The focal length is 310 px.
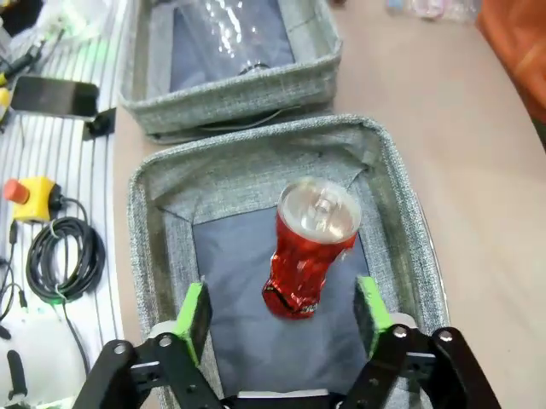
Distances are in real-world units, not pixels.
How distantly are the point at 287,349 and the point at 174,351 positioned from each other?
0.20 meters

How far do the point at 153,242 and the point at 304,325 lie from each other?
15.6 cm

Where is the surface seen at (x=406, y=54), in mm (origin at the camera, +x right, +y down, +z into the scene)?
(187, -220, 369)

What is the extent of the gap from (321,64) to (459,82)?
253mm

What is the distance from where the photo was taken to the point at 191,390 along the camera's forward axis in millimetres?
77

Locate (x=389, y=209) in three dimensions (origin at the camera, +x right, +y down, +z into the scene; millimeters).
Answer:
(102, -1, 260)

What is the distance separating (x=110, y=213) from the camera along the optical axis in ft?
1.55

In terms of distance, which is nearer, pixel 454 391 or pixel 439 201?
pixel 454 391

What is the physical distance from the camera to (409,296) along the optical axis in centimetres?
24.2

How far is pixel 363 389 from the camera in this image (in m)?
0.07

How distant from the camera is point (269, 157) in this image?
29.1 cm

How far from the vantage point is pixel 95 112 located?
45.2 centimetres

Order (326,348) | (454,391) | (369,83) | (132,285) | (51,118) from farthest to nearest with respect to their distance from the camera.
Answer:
(51,118)
(369,83)
(132,285)
(326,348)
(454,391)

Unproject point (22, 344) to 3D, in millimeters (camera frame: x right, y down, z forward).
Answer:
(-331, 177, 280)

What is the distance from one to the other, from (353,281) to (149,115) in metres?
0.25

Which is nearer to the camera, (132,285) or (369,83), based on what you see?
(132,285)

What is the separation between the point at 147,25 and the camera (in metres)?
0.36

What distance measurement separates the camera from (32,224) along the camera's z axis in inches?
17.88

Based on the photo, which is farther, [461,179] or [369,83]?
[369,83]

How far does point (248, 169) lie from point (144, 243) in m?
0.12

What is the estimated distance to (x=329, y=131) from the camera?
0.26 m

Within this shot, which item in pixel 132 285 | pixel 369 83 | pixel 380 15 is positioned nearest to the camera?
pixel 132 285

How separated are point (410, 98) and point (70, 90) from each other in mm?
533
